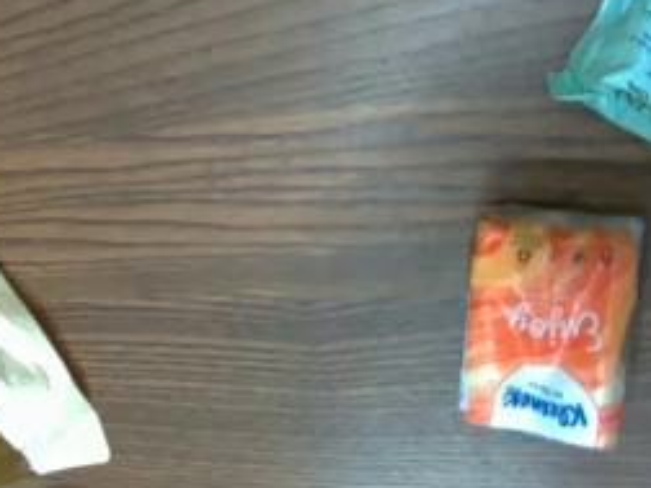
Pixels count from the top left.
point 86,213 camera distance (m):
0.347
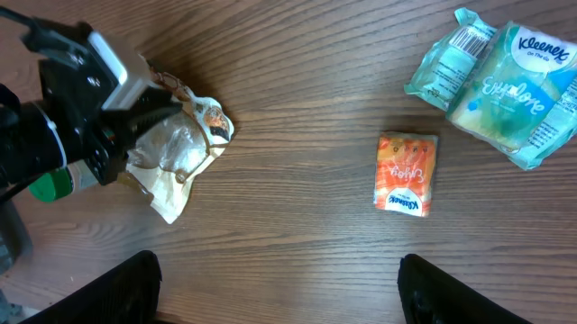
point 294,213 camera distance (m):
0.363
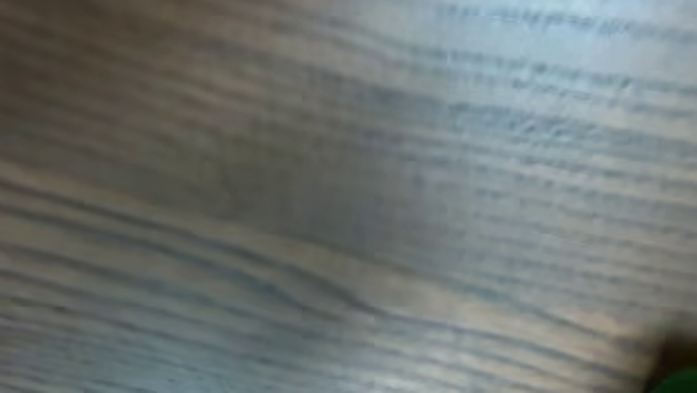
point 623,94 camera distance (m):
0.173
